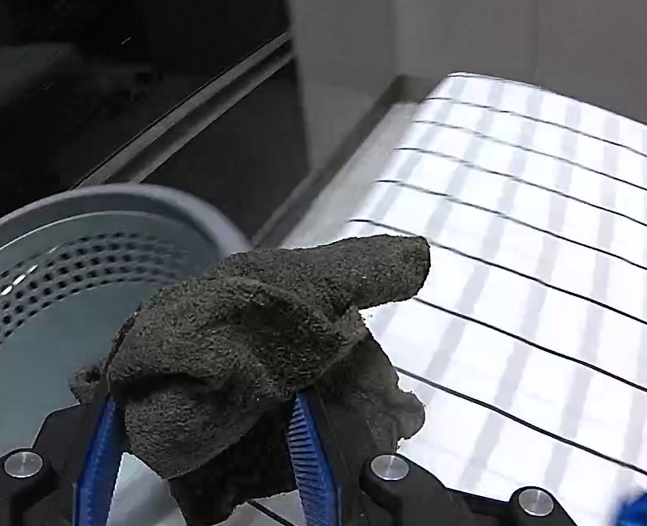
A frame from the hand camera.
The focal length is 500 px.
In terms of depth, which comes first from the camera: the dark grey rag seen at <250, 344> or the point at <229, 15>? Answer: Should be the dark grey rag seen at <250, 344>.
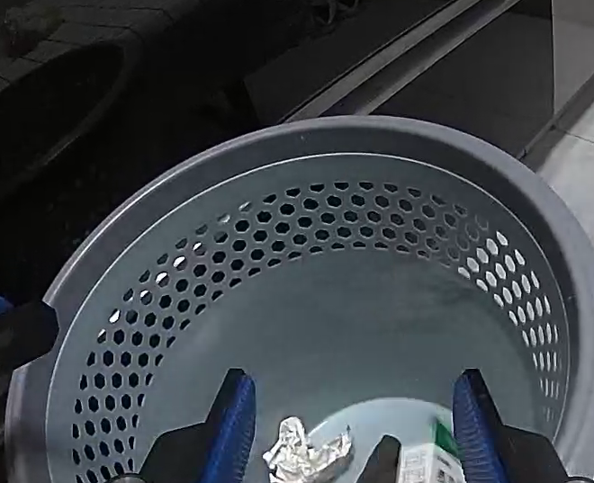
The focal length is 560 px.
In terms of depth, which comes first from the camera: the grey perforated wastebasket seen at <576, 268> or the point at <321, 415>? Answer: Should be the grey perforated wastebasket seen at <576, 268>.
